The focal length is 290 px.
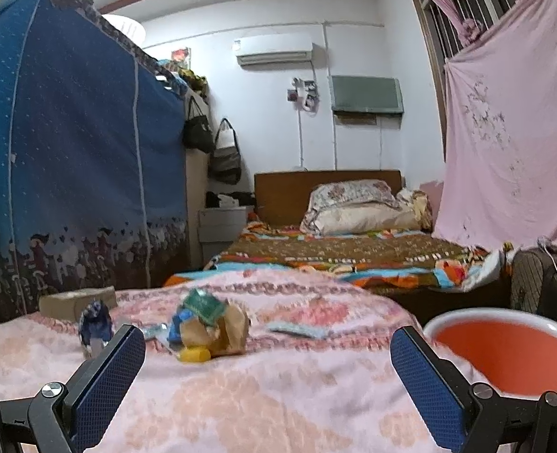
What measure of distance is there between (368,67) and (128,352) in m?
3.290

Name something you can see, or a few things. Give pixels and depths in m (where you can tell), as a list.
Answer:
- red basin [511,353]
- bed [343,252]
- blue fabric wardrobe [75,172]: 0.900 m

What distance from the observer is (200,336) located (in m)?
0.248

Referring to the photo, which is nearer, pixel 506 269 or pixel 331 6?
pixel 506 269

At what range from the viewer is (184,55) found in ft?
9.203

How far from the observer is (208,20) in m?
2.755

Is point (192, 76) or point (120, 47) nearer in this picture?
point (120, 47)

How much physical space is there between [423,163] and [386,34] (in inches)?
64.09

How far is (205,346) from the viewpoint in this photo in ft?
0.797

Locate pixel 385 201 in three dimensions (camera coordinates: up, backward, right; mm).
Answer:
(202, -2228, 847)

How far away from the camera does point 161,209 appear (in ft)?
5.338

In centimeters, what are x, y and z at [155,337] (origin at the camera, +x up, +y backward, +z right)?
(-12.1, -28.7, -13.5)

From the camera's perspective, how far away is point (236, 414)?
160mm

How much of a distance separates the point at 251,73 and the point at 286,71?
35.7 cm

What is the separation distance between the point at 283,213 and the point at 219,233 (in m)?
0.659

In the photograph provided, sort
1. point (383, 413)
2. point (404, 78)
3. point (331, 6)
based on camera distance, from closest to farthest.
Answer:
point (383, 413), point (404, 78), point (331, 6)

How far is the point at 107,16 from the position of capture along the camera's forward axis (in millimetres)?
1017

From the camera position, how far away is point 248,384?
0.191m
